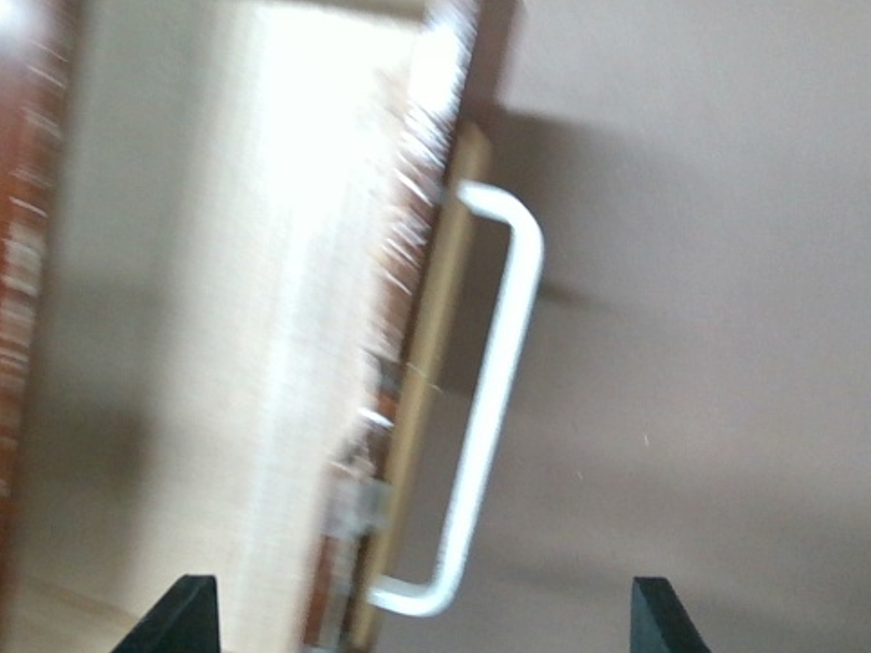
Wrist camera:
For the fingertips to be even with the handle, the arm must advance 11 cm.
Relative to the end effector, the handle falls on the left.
